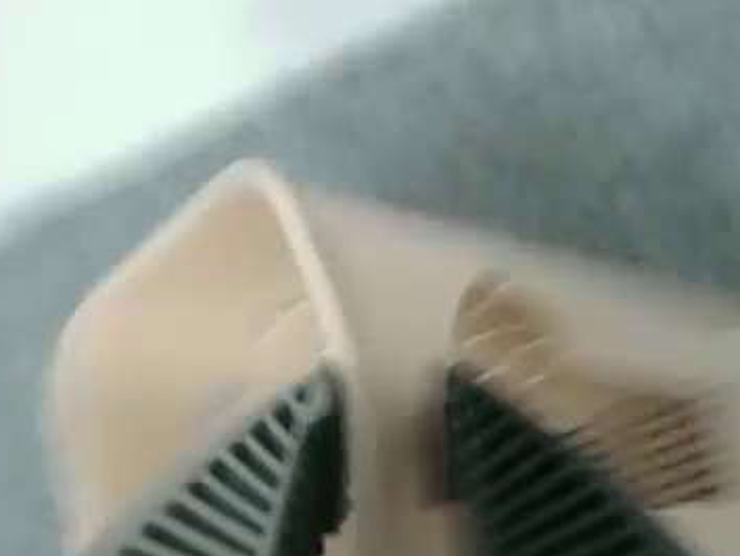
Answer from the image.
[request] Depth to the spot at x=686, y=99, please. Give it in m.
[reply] Somewhere near 0.295 meters.
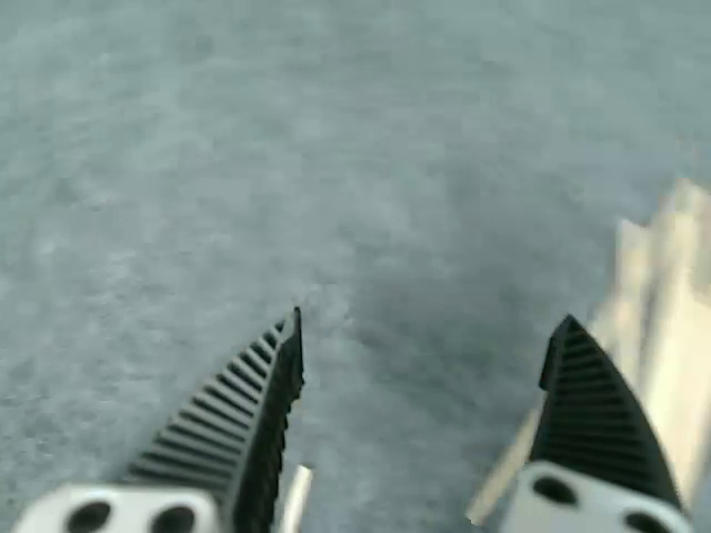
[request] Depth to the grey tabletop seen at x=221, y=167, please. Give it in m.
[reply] Somewhere near 0.203 meters.
